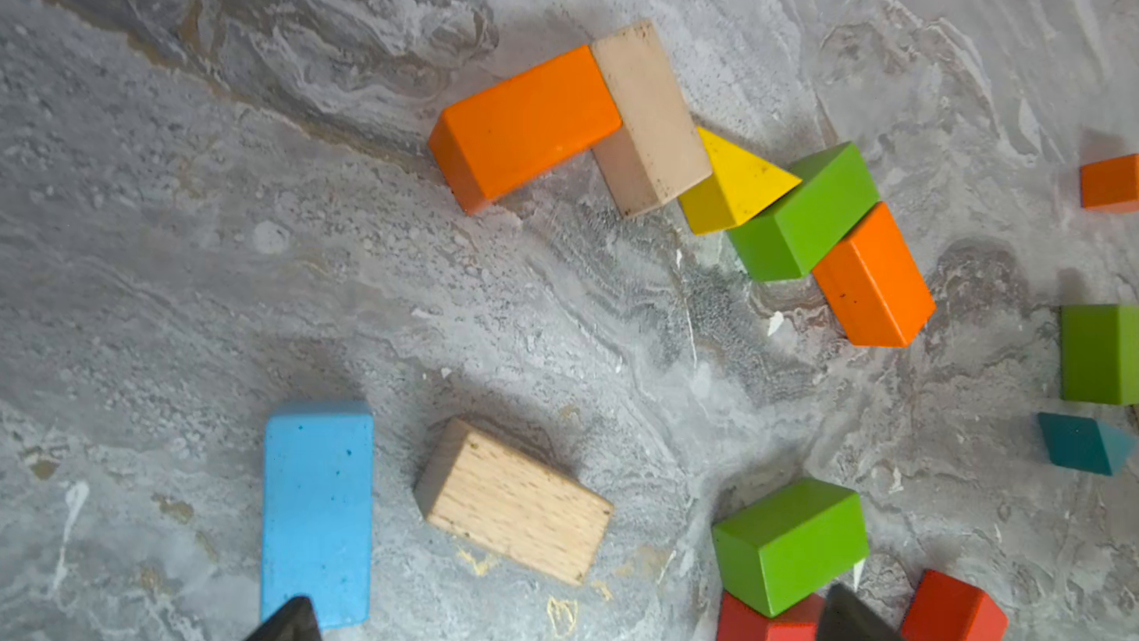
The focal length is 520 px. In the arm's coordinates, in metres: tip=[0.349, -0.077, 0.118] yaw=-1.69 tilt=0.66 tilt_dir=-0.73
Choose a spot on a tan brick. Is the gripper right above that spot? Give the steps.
Tan brick: at (514, 500)
Spot straight below the gripper: (469, 502)
Gap right in the image ≈ 0.014 m
Gap up in the image ≈ 0.000 m
Image right, in the arm's axes = (cos(yaw), sin(yaw)) = (cos(-1.69), sin(-1.69)) = (-0.119, -0.993)
Image up, in the arm's axes = (-sin(yaw), cos(yaw)) = (0.993, -0.119)
Move = gap right × image right + gap up × image up = 0.014 × (-0.119, -0.993) + 0.000 × (0.993, -0.119) = (-0.002, -0.014) m
New position = tip + move = (0.349, -0.077) + (-0.002, -0.014) = (0.347, -0.091) m
Length of the move = √((-0.002)² + (-0.014)²) = 0.014 m
Lined up (within 0.02 m)? 0.014 < 0.02, so yes
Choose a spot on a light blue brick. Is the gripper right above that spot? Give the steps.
Light blue brick: at (318, 509)
Spot straight below the gripper: (469, 502)
Gap right in the image ≈ -0.043 m
Gap up in the image ≈ 0.003 m
Image right, in the arm's axes = (cos(yaw), sin(yaw)) = (cos(-1.69), sin(-1.69)) = (-0.119, -0.993)
Image up, in the arm's axes = (-sin(yaw), cos(yaw)) = (0.993, -0.119)
Move = gap right × image right + gap up × image up = -0.043 × (-0.119, -0.993) + 0.003 × (0.993, -0.119) = (0.008, 0.042) m
New position = tip + move = (0.349, -0.077) + (0.008, 0.042) = (0.357, -0.035) m
Length of the move = √(0.008² + 0.042²) = 0.043 m
Lined up (within 0.02 m)? 0.043 ≥ 0.02, so no
